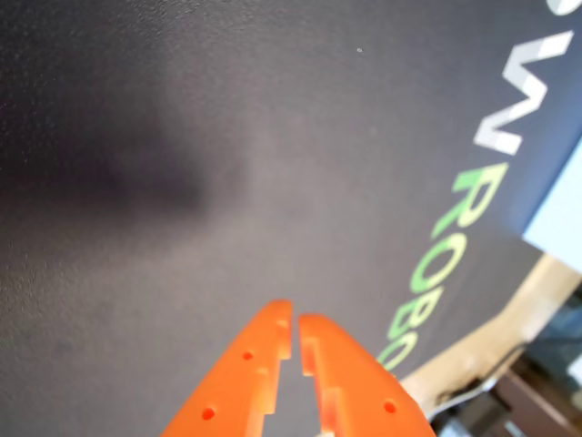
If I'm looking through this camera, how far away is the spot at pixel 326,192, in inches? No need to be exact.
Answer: 7
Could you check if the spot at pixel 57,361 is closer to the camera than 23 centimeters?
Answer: yes
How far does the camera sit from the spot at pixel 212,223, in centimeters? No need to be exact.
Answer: 13
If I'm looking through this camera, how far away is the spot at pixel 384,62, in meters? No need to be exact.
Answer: 0.14
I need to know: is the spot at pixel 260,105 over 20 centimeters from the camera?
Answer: no
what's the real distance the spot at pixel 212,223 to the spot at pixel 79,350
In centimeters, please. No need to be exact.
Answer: 11
